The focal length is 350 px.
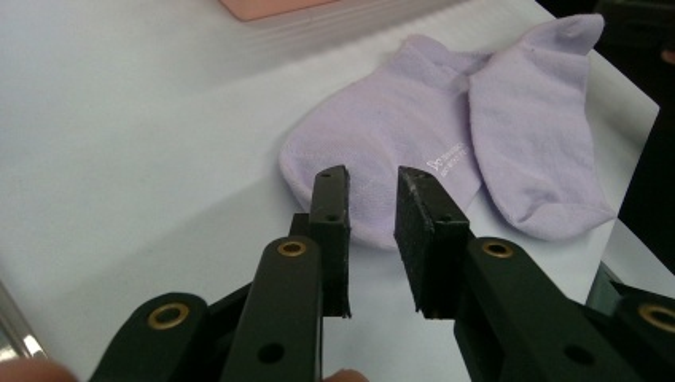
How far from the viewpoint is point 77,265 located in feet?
0.327

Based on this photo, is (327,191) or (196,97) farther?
(196,97)

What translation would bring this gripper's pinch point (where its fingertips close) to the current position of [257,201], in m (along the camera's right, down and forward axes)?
(-0.040, 0.002, 0.019)

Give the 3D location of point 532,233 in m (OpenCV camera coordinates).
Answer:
(0.095, 0.021, 0.168)

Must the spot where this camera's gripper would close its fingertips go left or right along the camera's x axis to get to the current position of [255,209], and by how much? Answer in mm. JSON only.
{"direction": "left", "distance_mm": 40}

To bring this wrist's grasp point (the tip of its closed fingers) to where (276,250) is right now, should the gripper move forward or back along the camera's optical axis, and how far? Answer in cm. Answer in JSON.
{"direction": "back", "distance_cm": 4.2}

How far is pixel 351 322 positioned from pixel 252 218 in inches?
2.01

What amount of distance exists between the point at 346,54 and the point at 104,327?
16.6cm

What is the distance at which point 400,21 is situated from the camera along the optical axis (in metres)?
0.234

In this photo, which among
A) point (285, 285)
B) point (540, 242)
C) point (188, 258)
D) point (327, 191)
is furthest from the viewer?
point (540, 242)

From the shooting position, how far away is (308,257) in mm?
68

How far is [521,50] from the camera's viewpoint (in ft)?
0.726

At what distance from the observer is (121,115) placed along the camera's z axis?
0.127 m

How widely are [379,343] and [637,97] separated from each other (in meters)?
0.362

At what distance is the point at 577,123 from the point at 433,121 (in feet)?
0.318

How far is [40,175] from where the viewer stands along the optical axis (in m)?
0.107

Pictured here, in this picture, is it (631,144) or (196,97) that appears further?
(631,144)

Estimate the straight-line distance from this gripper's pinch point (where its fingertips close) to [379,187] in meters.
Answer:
0.024

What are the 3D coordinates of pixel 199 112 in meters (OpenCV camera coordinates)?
(-0.056, -0.032, 0.140)

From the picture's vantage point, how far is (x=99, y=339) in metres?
0.093

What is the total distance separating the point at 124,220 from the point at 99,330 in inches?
1.30

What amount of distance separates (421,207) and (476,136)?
119 millimetres

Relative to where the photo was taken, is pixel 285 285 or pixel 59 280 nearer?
pixel 285 285

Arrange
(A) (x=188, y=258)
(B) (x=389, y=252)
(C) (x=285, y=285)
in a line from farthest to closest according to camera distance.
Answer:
(B) (x=389, y=252) → (A) (x=188, y=258) → (C) (x=285, y=285)

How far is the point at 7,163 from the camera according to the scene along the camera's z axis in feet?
0.347

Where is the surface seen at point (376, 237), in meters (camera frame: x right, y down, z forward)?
(0.014, 0.017, 0.123)

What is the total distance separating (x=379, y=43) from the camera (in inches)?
8.34
